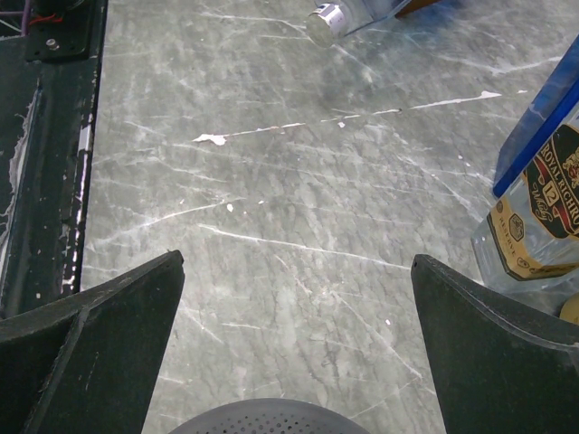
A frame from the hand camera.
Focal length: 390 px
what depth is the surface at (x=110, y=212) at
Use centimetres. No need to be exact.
37

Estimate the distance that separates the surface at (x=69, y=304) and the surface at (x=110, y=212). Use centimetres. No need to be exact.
30

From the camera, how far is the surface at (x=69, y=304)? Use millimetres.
98

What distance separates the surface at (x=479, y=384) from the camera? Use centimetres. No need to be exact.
9

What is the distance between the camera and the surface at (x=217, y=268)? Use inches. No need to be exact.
13

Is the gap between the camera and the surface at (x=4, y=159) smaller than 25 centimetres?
no

